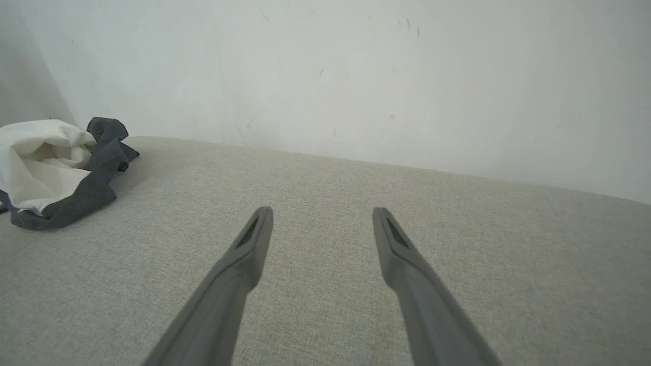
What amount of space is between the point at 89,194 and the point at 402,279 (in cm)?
36.6

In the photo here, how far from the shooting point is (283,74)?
533 millimetres

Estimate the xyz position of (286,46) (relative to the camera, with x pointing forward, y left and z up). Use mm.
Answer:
(500, 73, 272)

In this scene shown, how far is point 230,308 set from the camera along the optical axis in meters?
0.067

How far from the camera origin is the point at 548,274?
20.9 centimetres

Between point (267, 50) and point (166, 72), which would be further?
point (166, 72)

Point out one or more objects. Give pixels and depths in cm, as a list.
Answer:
- garment (46, 162): 29.8 cm

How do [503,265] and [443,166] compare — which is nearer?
[503,265]

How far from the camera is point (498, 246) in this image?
238 millimetres

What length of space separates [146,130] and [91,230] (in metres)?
0.618

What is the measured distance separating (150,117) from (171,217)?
2.017 feet

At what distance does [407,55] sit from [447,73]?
0.078 meters

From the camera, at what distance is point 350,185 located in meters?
0.337

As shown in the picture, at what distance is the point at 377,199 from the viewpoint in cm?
30.6

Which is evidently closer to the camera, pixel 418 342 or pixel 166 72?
pixel 418 342

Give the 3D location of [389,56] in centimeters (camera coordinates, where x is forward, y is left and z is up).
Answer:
(45.0, -11.9, 22.6)

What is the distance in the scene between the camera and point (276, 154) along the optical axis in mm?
443

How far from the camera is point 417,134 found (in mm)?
504
